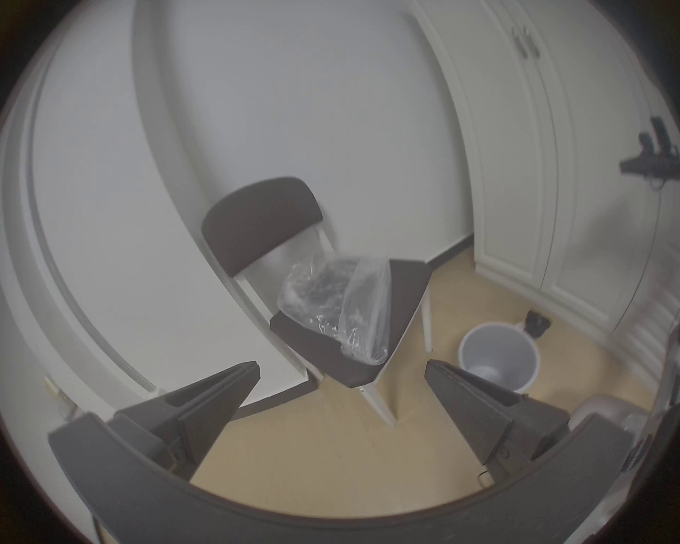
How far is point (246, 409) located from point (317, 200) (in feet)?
3.183

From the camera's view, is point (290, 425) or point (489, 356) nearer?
point (489, 356)

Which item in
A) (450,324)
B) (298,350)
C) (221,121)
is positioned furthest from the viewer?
(450,324)

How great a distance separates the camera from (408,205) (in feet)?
2.824

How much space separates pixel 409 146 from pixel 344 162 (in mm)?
356

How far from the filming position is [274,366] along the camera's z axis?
23.74 inches

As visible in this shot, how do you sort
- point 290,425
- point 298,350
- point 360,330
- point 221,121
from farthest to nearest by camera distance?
1. point 290,425
2. point 221,121
3. point 298,350
4. point 360,330

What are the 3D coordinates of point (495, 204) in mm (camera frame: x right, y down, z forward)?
(682, -295, 613)

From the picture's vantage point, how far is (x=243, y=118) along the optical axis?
0.500 meters

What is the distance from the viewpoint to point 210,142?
0.492 metres

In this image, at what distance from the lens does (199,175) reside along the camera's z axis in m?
0.523

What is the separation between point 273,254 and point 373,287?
49.4 cm

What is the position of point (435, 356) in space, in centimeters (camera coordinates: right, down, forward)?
(39.3, 34.3, 65.4)

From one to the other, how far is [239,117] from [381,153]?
23.65 inches

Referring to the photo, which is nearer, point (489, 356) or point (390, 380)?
point (489, 356)

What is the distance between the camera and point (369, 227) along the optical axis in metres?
0.837

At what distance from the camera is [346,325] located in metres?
0.316

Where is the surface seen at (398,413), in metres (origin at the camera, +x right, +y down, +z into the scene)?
(0.210, 0.500, 0.530)

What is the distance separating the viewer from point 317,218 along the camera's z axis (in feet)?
2.100

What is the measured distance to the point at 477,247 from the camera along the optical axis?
0.823 meters

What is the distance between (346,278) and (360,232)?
46.7 cm

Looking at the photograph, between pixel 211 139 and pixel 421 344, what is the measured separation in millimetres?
1171

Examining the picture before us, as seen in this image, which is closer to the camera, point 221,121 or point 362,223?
point 221,121
